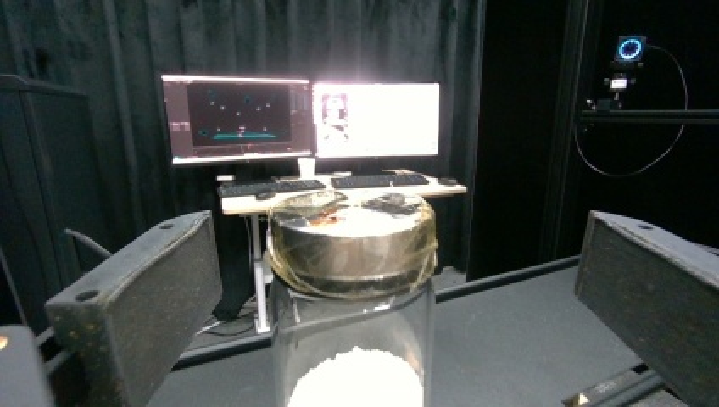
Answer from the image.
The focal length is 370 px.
1. Starting at the foil-wrapped lid and applying the offset to the monitor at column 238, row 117 twice, on which side of the monitor do you land, left or right?
left
2. From the camera's view, which side of the monitor should you push, right or left, to slide it away from the foil-wrapped lid?
right
3. A robot reported the monitor as the more distant object compared with the foil-wrapped lid. Was that report accurate?
yes
